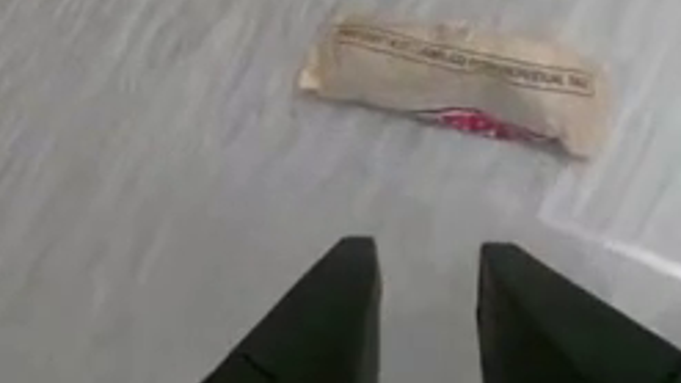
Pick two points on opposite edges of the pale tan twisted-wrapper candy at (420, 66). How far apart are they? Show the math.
Actual size: about 7.0 cm
Edges: (318, 43), (606, 109)
Apparent size = sqrt((606 - 318)^2 + (109 - 43)^2) = 295 px
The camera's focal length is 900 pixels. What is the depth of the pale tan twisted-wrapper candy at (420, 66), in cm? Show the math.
Depth = focal length * actual size / apparent size = 900 * 7.0 / 295 = 21.4 cm
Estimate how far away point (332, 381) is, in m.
0.069
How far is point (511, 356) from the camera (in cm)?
9.1
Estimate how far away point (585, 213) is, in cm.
21.5
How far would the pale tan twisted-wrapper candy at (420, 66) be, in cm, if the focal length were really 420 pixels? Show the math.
Depth = focal length * actual size / apparent size = 420 * 7.0 / 295 = 10.0 cm
